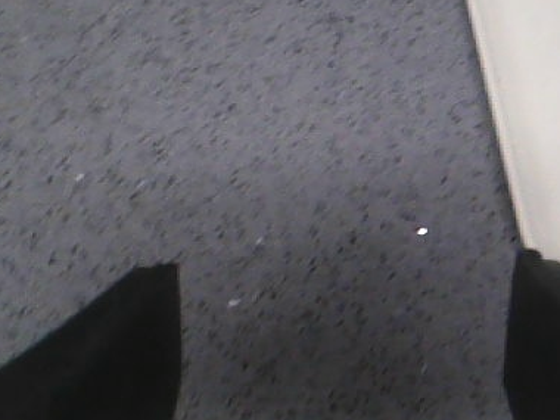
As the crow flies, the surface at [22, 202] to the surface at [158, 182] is 0.052 metres.
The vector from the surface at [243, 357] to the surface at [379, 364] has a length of 0.049 metres.
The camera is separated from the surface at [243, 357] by 0.271 metres.
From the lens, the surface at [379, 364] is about 0.267 metres away.
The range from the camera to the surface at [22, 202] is 0.293 metres.
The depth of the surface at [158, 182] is 0.292 metres.
